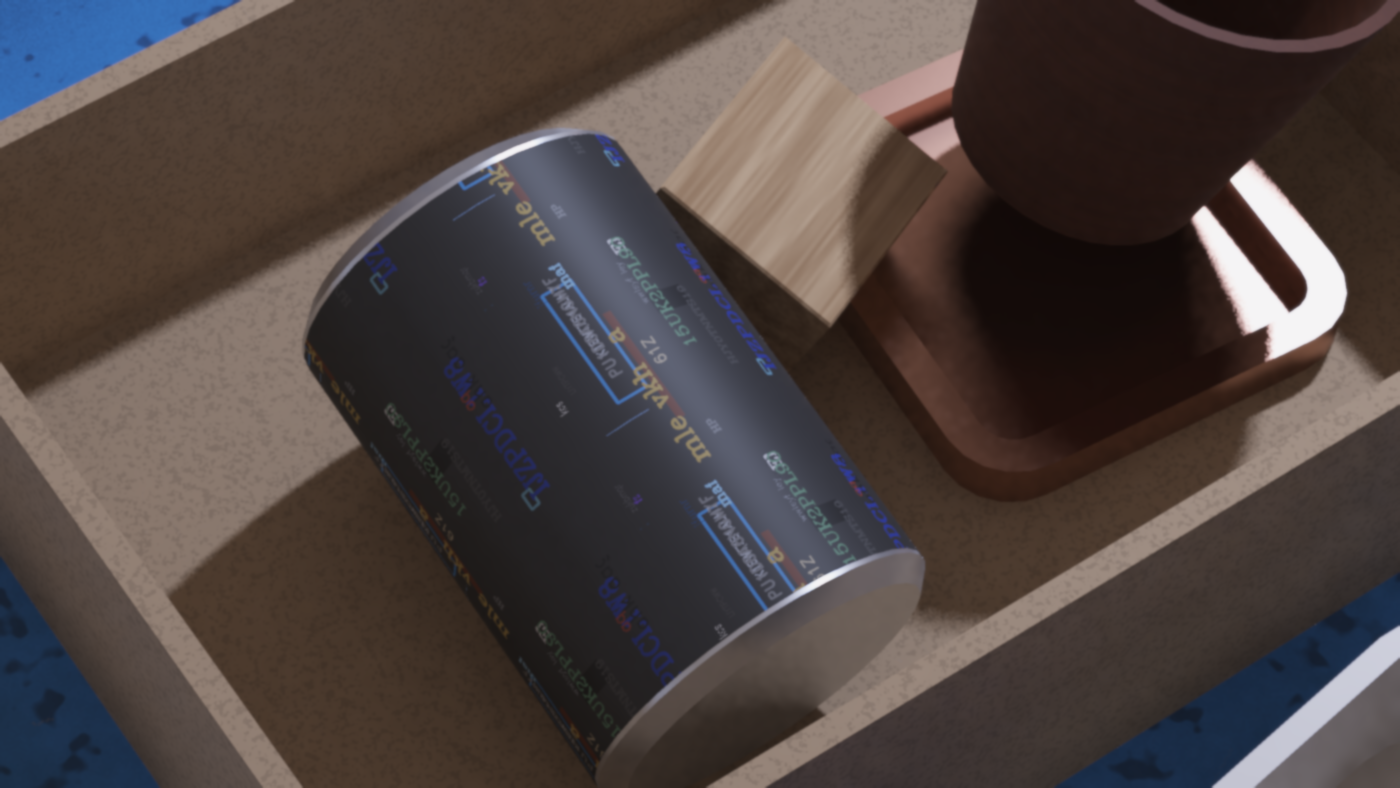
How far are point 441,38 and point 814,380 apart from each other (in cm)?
10.4

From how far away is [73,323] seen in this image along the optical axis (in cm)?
82.2

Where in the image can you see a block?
[797, 197]

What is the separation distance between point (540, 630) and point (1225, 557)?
128 millimetres

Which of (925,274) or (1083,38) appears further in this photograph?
(925,274)

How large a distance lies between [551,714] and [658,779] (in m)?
0.024

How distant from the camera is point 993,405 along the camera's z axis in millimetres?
821

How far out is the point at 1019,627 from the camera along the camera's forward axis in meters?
0.711

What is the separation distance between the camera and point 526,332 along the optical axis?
73.0 cm

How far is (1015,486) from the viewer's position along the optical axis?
0.806m

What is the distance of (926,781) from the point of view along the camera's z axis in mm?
736

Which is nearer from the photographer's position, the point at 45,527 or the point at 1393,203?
the point at 45,527

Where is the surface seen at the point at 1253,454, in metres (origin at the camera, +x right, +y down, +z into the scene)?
(0.113, 0.012, 0.819)

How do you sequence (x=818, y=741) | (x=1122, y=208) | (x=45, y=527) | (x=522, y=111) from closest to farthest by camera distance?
(x=818, y=741), (x=45, y=527), (x=1122, y=208), (x=522, y=111)

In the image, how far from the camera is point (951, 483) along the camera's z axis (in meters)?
0.813

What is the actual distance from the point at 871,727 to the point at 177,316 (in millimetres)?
204

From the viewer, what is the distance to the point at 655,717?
0.717 metres

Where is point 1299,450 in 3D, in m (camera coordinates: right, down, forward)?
(0.110, 0.010, 0.734)
